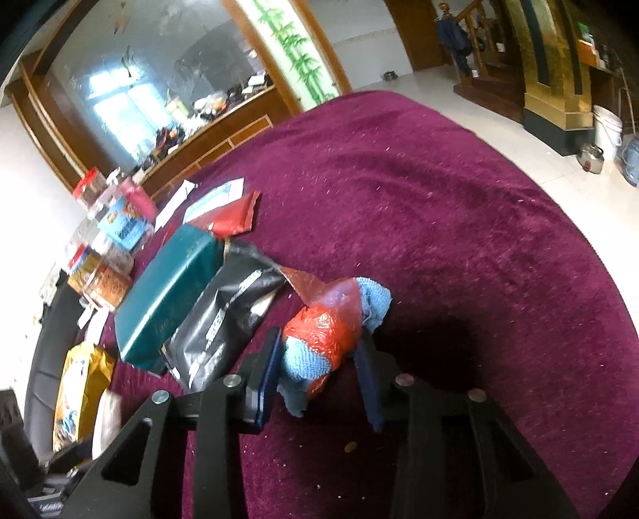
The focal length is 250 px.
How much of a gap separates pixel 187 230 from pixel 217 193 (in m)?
0.169

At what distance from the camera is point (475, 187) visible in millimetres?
161

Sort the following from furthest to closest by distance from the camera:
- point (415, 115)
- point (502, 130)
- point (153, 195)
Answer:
1. point (502, 130)
2. point (153, 195)
3. point (415, 115)

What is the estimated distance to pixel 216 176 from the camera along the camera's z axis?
48.4 centimetres

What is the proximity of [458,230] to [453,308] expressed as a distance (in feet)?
0.200

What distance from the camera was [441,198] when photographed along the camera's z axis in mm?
175

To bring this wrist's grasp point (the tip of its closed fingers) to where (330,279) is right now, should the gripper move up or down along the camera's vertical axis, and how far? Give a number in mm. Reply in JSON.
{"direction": "up", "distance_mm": 29}

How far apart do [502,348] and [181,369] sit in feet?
0.665

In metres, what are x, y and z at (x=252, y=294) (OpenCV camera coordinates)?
(-0.046, 0.018, 0.166)

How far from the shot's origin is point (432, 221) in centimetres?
16.8

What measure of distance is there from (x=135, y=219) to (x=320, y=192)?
45.0 centimetres

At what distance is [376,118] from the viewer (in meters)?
0.325

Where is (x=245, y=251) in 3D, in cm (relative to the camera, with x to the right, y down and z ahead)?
(-5.6, -1.3, 18.2)

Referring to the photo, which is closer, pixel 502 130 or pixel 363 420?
pixel 363 420

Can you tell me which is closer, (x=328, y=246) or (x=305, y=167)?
(x=328, y=246)

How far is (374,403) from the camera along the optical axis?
0.227 ft

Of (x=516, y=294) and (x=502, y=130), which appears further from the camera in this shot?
(x=502, y=130)

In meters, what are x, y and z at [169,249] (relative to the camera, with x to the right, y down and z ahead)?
(-0.152, -0.020, 0.217)

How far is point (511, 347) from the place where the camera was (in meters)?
0.093

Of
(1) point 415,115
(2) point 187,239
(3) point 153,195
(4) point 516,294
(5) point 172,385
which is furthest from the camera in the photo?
(3) point 153,195

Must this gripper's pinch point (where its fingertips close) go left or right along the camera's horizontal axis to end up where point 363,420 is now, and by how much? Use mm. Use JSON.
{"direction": "right", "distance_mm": 22}

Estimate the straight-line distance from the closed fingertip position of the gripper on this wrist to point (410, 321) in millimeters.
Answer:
52

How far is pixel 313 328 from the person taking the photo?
108 mm

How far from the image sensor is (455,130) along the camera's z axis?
225mm

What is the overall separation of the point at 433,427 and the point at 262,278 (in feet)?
0.456

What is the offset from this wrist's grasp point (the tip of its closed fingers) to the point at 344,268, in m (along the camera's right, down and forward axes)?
(0.018, -0.036, 0.048)

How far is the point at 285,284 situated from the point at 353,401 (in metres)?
0.103
